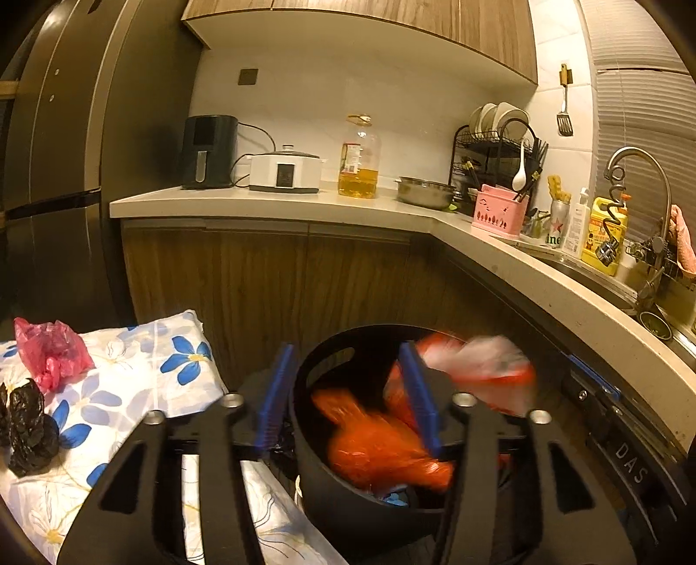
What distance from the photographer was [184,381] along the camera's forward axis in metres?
0.27

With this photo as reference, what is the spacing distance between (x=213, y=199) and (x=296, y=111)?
0.70 metres

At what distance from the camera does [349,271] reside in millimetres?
772

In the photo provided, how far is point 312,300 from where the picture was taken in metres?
0.79

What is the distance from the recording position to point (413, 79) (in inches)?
39.88

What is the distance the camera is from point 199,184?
84.2 cm

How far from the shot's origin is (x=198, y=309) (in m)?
0.75

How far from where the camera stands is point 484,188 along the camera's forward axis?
70.8 cm

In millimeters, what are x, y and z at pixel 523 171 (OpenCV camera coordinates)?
(657, -418, 778)

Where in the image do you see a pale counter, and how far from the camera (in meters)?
(278, 204), 0.658 meters

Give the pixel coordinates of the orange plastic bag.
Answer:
(378,447)

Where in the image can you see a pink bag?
(50, 352)

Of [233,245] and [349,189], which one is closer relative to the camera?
[233,245]

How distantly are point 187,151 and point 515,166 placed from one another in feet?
4.30

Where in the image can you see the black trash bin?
(322, 486)

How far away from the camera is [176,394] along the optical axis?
0.25m

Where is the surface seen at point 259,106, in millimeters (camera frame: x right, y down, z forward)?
(-398, -811, 986)

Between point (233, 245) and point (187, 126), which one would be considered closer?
point (233, 245)

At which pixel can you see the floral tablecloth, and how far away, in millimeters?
[144,365], 278 millimeters

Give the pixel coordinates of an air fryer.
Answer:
(209, 152)

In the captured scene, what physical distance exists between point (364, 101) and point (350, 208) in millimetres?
754

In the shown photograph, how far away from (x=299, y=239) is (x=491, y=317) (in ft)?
1.69
